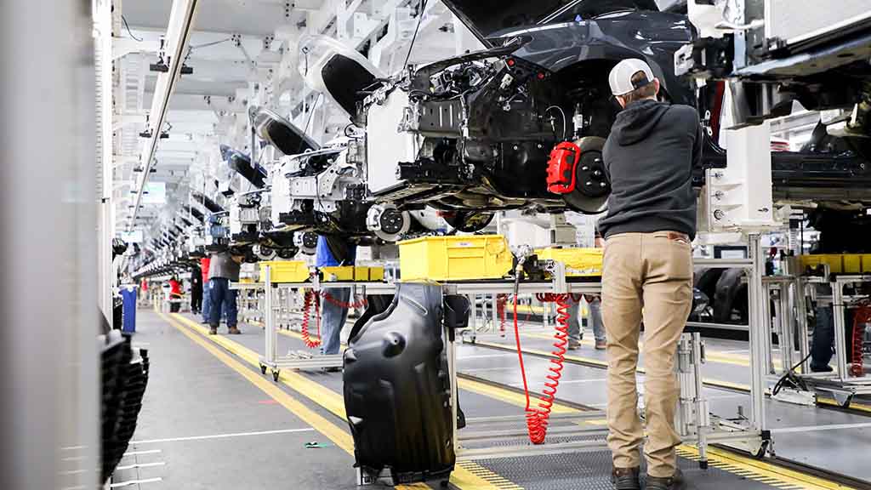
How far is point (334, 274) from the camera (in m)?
7.434
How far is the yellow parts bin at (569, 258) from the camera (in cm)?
375.4
